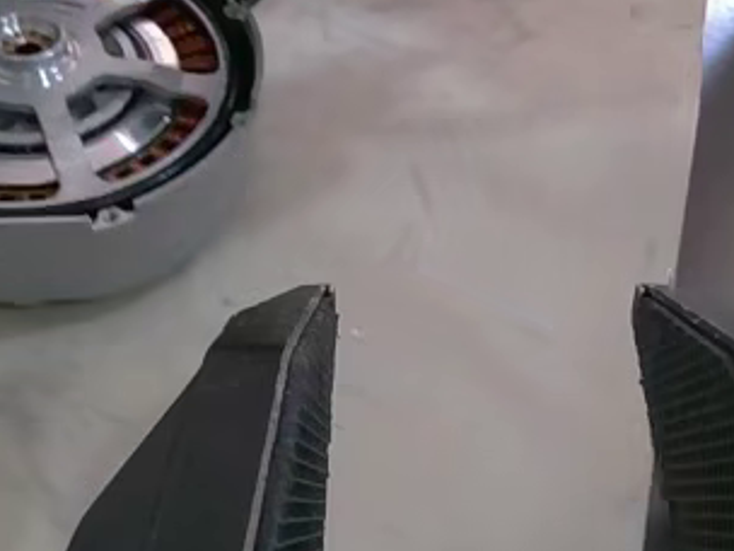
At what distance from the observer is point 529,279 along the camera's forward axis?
0.18m

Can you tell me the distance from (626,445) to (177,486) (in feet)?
0.37

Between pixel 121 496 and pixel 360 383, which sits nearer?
pixel 121 496

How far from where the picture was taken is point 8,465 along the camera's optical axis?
0.15 m

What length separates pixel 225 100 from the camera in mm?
173

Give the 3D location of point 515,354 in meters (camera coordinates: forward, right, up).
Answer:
(0.174, 0.027, -0.014)

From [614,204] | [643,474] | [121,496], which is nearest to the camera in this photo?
[121,496]

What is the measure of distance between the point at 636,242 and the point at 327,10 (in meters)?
0.09

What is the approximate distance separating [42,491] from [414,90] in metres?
0.12

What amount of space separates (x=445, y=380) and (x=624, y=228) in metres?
0.06

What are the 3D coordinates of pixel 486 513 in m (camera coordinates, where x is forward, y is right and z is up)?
(0.154, 0.019, -0.038)

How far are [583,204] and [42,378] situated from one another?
112 mm

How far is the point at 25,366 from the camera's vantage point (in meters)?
0.16

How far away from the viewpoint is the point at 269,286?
17.8cm

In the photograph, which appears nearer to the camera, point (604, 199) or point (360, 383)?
point (360, 383)

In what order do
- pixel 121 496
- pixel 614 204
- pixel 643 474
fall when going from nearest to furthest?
pixel 121 496
pixel 643 474
pixel 614 204

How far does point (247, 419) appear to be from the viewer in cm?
7.5

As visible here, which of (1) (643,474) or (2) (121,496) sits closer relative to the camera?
(2) (121,496)

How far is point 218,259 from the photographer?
7.10 inches

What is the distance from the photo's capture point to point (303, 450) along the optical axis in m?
0.08

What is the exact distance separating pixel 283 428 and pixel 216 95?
11.0cm

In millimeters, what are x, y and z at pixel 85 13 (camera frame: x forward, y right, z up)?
(179, -53, 50)

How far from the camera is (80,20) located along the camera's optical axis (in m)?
0.18
